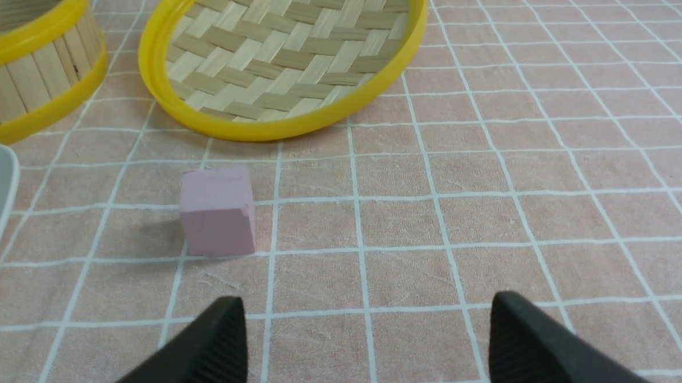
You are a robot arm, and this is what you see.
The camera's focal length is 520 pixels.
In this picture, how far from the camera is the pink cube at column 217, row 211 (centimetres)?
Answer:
approximately 23.8 cm
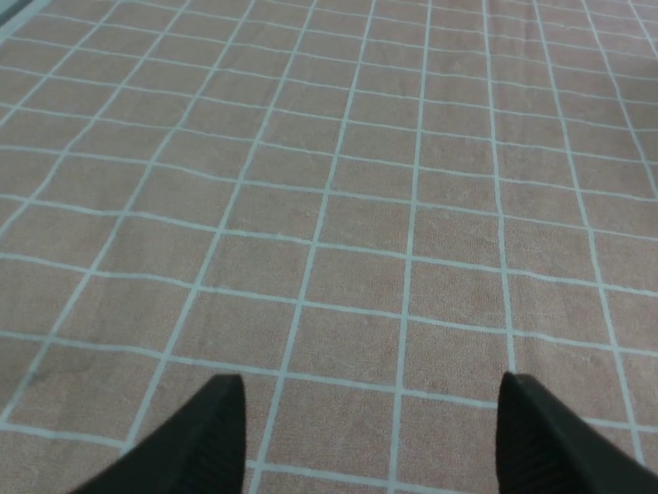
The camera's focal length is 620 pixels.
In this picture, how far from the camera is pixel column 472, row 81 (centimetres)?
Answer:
approximately 44.2 cm
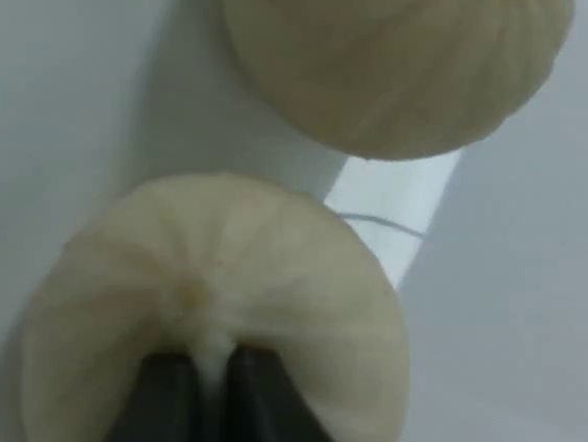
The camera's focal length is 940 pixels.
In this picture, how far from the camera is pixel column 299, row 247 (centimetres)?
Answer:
approximately 12.2 cm
